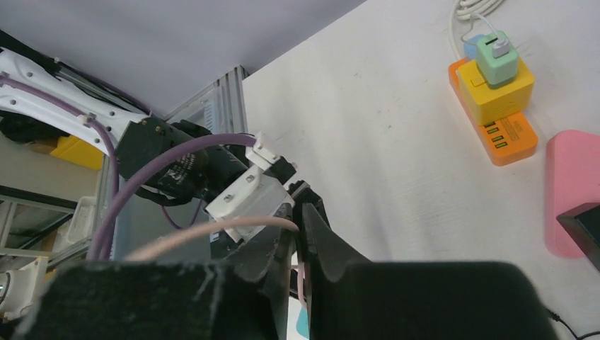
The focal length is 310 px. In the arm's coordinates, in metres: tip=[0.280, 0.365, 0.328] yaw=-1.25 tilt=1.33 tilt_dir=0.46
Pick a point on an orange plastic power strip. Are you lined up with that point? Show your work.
Orange plastic power strip: pixel (506, 136)
Where the gripper would land if lowered straight down: (420, 268)
Gap right in the picture ≈ 0.129 m
Gap up in the picture ≈ 0.143 m
Picture right, in the arm's axes = (cos(yaw), sin(yaw)) = (cos(-1.25), sin(-1.25)) = (0.315, -0.949)
Picture up, in the arm's axes = (-sin(yaw), cos(yaw)) = (0.949, 0.315)
Move = gap right × picture right + gap up × picture up = 0.129 × (0.315, -0.949) + 0.143 × (0.949, 0.315) = (0.176, -0.077) m
Goal = tip + move = (0.280, 0.365) + (0.176, -0.077) = (0.456, 0.288) m
Length of the move = √(0.176² + (-0.077)²) = 0.192 m
Lined up (within 0.02 m)? 0.192 ≥ 0.02, so no
